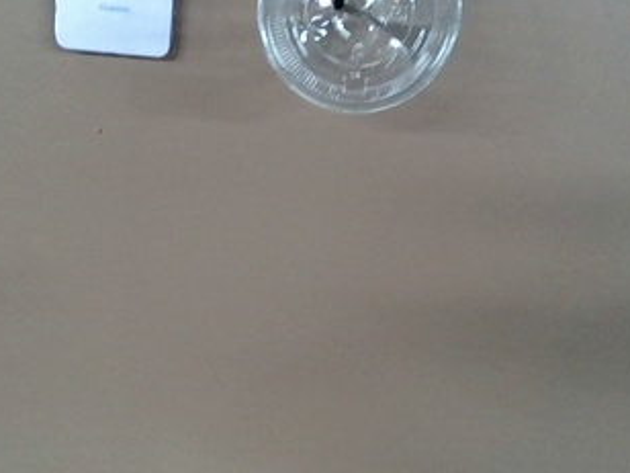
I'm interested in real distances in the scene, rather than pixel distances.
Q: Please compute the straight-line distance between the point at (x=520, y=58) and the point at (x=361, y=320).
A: 214 mm or so.
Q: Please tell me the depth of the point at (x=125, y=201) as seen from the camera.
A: Maybe 549 mm.
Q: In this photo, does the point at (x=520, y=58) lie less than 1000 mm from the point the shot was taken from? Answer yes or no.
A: Yes
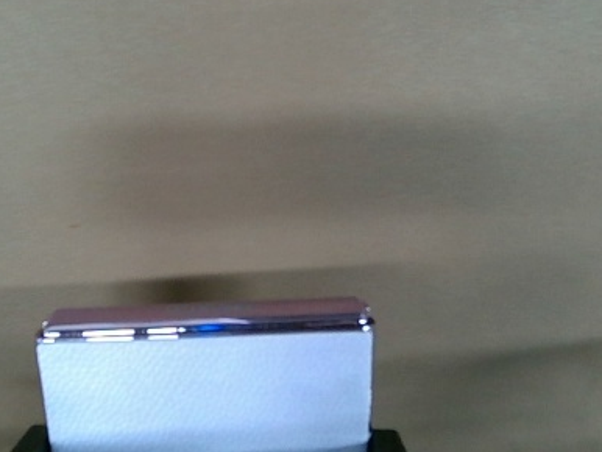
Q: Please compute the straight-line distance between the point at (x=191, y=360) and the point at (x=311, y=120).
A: 84 mm or so.
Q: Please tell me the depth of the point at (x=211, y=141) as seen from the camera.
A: Maybe 178 mm.
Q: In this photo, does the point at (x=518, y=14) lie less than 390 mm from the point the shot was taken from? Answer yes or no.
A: Yes
